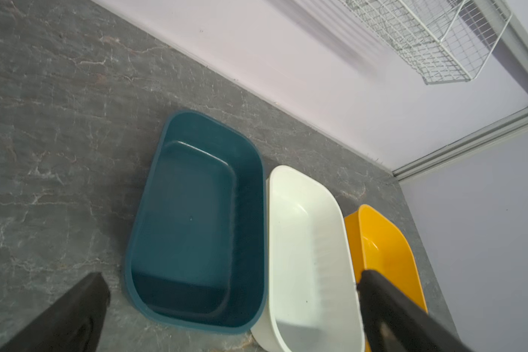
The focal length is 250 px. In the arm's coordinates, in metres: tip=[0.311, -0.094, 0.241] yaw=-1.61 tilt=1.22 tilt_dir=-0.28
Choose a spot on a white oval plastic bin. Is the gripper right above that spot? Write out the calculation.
White oval plastic bin: pixel (308, 326)
Going straight down, the gripper lands at: (94, 335)
Gap right in the picture ~ 0.290 m
Gap up in the picture ~ 0.019 m
Picture right, in the arm's axes = (cos(yaw), sin(yaw)) = (cos(-1.61), sin(-1.61)) = (-0.039, -0.999)
Picture up, in the arm's axes = (-sin(yaw), cos(yaw)) = (0.999, -0.039)
Move = gap right * picture right + gap up * picture up = 0.290 * (-0.039, -0.999) + 0.019 * (0.999, -0.039) = (0.008, -0.290) m
New position = tip + move = (0.311, -0.094) + (0.008, -0.290) = (0.319, -0.384) m
Length of the move = sqrt(0.008**2 + (-0.290)**2) = 0.290 m
Lined up (within 0.02 m)? 0.290 >= 0.02, so no
